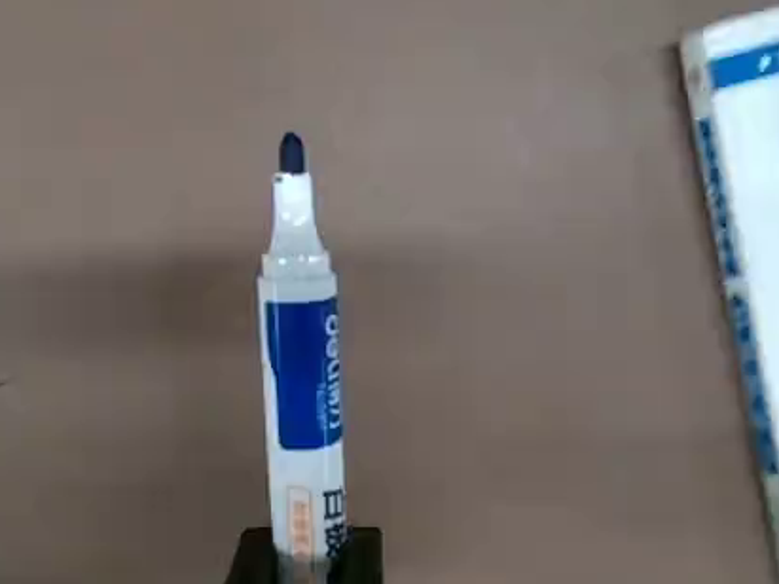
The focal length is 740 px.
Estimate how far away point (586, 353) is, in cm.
23.1
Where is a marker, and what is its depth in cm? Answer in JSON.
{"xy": [298, 285], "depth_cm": 12.3}
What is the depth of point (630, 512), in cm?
23.7
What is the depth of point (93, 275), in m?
0.231
